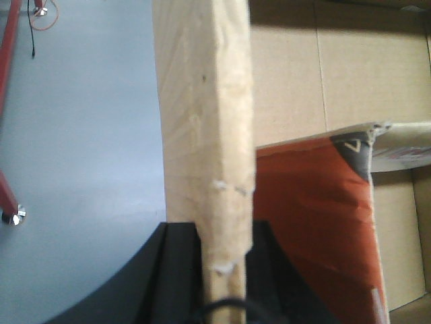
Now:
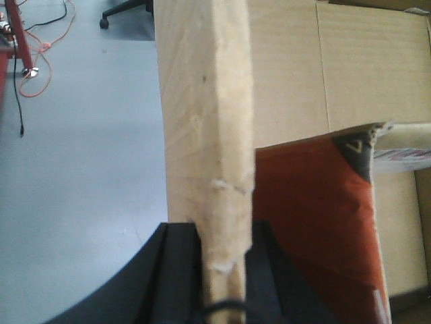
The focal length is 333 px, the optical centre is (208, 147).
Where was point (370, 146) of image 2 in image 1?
[368, 146]
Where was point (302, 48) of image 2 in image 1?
[300, 47]
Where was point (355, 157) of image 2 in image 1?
[354, 156]
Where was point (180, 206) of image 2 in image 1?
[179, 206]
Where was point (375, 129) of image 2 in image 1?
[373, 129]
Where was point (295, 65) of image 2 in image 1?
[294, 63]
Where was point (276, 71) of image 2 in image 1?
[274, 70]
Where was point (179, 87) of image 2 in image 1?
[178, 86]
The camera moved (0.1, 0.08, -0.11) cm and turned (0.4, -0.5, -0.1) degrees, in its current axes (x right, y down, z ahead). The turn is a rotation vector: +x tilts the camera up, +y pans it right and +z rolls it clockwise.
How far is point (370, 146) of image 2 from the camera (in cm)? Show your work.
Same point in image 1: (368, 146)
Lens distortion: small
With the camera's turn undone = (368, 146) rotated by (-0.4, 0.5, 0.1) degrees = (372, 149)
Disparity in y = 149 - 146 = 3 px, too small to triangulate
Depth ~ 13.7 cm
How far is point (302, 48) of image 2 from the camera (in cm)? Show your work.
Same point in image 1: (300, 47)
Lens distortion: small
With the camera's turn undone = (300, 47) rotated by (-0.4, 0.5, 0.1) degrees = (303, 49)
Disparity in x = 303 - 302 = 1 px, too small to triangulate
Depth ~ 31.5 cm
